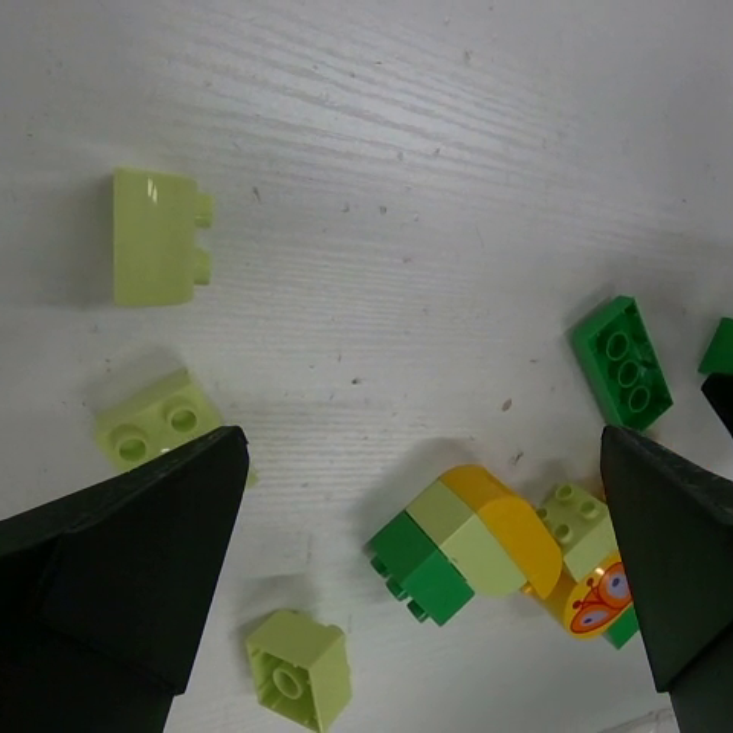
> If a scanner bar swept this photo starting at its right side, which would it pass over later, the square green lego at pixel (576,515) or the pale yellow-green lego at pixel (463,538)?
the pale yellow-green lego
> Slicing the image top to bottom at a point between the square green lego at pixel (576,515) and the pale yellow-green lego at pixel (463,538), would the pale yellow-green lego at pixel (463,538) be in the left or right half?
left
